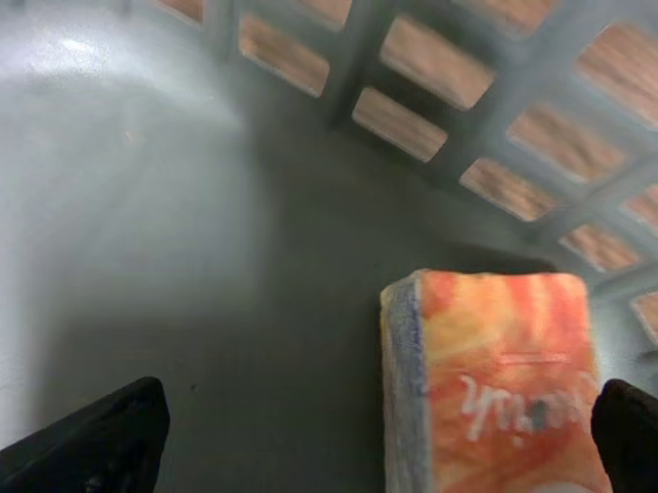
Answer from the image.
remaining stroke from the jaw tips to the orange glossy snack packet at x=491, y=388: 0.005 m.
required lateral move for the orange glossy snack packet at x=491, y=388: Right.
